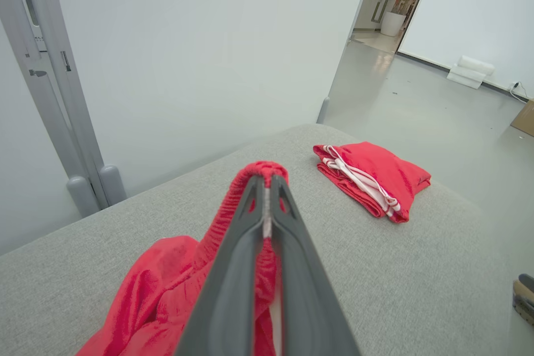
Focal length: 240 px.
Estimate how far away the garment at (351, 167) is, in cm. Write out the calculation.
Actual span ≈ 20.0 cm
Endpoints: (313, 147), (413, 200)
Span in pixels = √((413 − 313)² + (200 − 147)²) = 113 px
Depth = focal length × actual span ÷ span in pixels = 240 × 20.0 ÷ 113 = 42.5 cm
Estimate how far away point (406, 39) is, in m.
3.11
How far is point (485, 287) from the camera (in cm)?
33.0
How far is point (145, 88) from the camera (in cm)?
53.7
